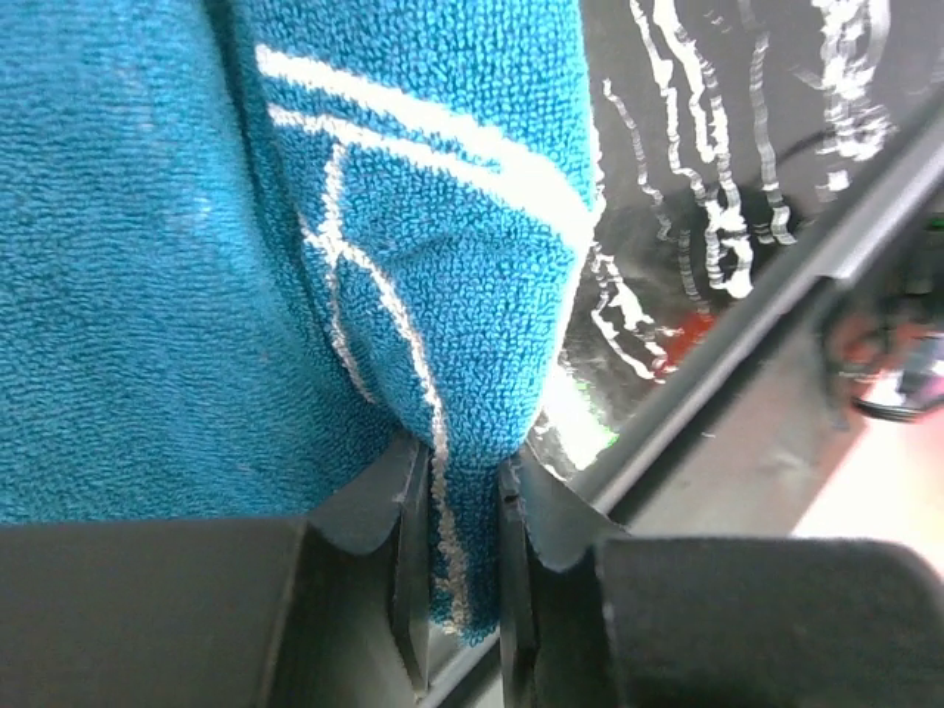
With respect to the gripper tips, the lateral displacement of the towel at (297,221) is 1.2 inches left.
